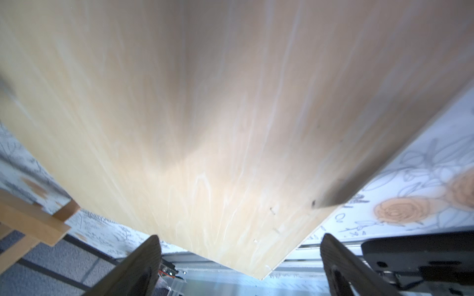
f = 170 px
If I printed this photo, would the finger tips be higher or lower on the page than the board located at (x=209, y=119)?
Lower.
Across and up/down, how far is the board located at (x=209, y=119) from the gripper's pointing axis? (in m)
0.017 m left, 0.061 m up.
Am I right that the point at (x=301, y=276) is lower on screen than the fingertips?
Yes.
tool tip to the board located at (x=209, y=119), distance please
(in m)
Roughly 0.068 m.
